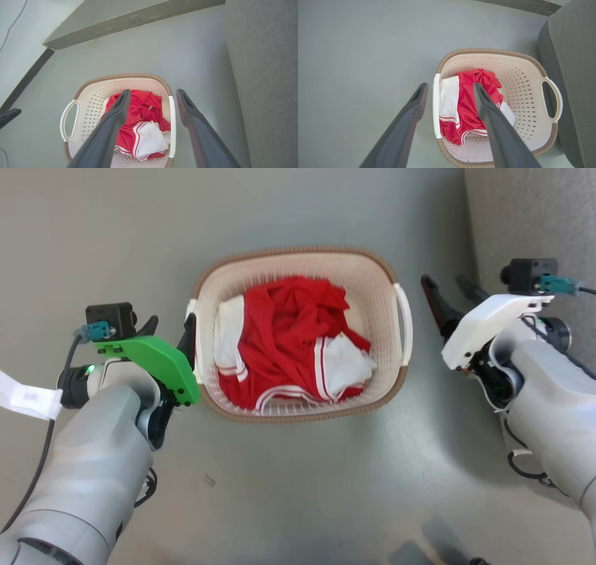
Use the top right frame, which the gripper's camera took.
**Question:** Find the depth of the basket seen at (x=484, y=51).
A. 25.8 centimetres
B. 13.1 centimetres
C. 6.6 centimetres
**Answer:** A

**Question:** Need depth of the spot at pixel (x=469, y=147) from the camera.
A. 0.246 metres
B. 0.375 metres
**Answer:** A

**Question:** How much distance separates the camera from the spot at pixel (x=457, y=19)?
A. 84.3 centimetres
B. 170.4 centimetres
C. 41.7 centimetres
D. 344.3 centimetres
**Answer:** C

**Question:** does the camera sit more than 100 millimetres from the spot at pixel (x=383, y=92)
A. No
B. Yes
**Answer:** B

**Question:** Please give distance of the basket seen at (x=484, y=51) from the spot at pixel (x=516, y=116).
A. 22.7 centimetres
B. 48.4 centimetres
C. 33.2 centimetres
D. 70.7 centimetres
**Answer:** A

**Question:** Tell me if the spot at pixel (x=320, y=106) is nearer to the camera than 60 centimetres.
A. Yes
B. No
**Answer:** A

